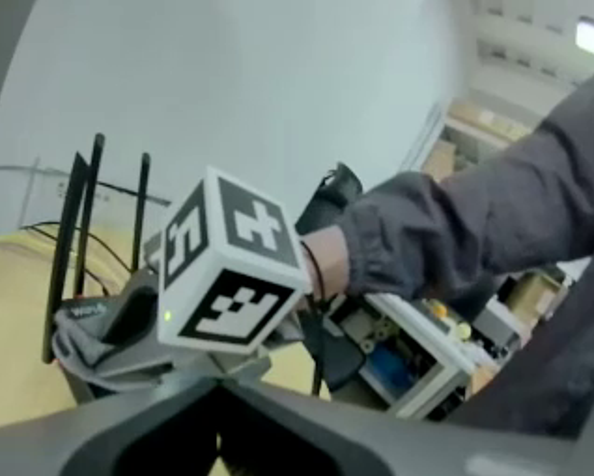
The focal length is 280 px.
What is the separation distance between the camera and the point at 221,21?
488 millimetres

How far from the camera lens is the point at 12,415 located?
130 mm

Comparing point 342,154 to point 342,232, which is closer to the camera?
point 342,232

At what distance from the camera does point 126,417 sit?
6.0 cm

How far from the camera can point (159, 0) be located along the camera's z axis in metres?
0.381

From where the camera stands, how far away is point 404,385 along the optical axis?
2.104 metres

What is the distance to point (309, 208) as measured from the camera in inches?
43.93

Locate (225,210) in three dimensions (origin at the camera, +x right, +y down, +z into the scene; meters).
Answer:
(-0.036, -0.015, 0.139)

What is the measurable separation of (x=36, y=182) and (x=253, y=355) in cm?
50.8

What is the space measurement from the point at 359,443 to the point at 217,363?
13.8 cm

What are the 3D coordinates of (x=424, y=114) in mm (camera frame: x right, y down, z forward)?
(741, -682, 1551)

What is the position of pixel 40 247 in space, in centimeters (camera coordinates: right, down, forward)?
(-37.3, 1.0, 30.3)

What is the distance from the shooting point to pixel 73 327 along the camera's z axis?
0.176m

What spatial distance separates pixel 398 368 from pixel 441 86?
1.940 meters

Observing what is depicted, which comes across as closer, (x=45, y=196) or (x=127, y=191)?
(x=45, y=196)

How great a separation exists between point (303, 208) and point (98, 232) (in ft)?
2.399

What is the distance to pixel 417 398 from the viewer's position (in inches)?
51.94

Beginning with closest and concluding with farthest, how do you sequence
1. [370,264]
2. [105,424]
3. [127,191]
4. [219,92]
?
1. [105,424]
2. [370,264]
3. [127,191]
4. [219,92]

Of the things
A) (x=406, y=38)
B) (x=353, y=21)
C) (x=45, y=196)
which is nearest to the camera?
(x=45, y=196)

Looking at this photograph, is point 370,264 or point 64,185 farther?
point 64,185

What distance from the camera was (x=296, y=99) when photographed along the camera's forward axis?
2.482ft

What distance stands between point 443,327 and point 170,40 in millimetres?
1630

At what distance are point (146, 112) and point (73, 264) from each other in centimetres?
32.9
